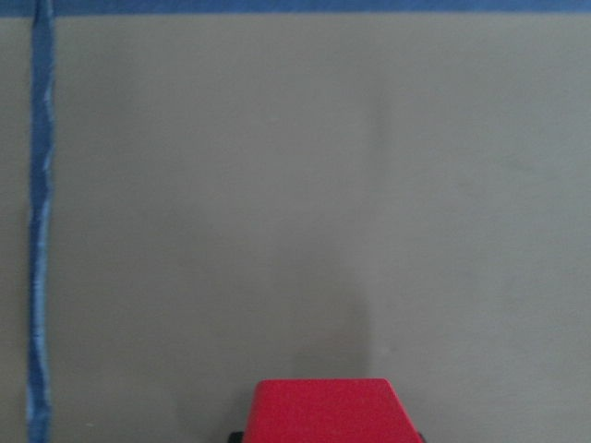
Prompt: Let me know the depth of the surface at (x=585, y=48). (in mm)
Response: 168

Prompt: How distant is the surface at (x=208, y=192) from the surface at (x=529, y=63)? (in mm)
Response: 137

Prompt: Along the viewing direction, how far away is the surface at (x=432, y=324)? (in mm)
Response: 173

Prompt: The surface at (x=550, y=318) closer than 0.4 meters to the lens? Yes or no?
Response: yes

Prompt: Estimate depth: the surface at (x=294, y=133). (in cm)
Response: 17.1

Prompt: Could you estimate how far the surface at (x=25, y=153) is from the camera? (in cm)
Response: 17.2

